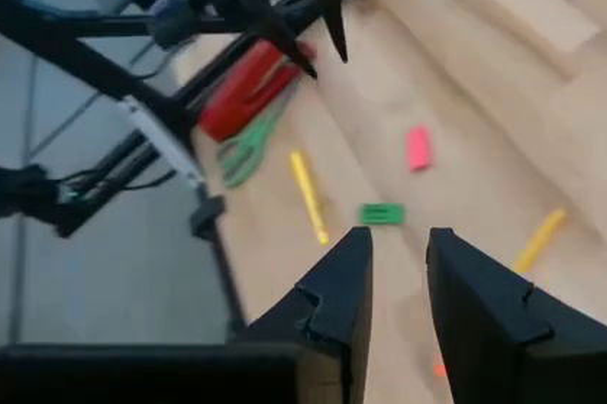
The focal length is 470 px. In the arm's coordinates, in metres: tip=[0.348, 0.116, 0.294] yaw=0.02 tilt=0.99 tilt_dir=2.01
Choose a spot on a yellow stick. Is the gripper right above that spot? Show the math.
Yellow stick: pixel (300, 174)
Going straight down, the gripper lands at: (595, 368)
Gap right in the image ≈ -0.266 m
Gap up in the image ≈ 0.222 m
Image right, in the arm's axes = (cos(yaw), sin(yaw)) = (cos(0.02), sin(0.02)) = (1.000, 0.020)
Image up, in the arm's axes = (-sin(yaw), cos(yaw)) = (-0.020, 1.000)
Move = gap right * image right + gap up * image up = -0.266 * (1.000, 0.020) + 0.222 * (-0.020, 1.000) = (-0.270, 0.217) m
Goal = tip + move = (0.348, 0.116) + (-0.270, 0.217) = (0.078, 0.333) m
Distance to move = sqrt((-0.270)^2 + 0.217^2) = 0.346 m
Lined up (within 0.02 m)? 0.346 >= 0.02, so no
